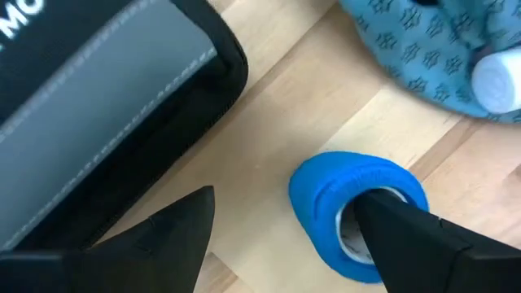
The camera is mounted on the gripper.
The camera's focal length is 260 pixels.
[request] Scanning the picture right to left like Arabic text, which would you reach first, the black first-aid pouch at (106, 89) or the small blue roll at (321, 203)?
[reply] the small blue roll
[request] If this photo were mirrored left-to-right, would the small blue roll at (321, 203) then appear to the right of the black first-aid pouch at (106, 89)?
[reply] no
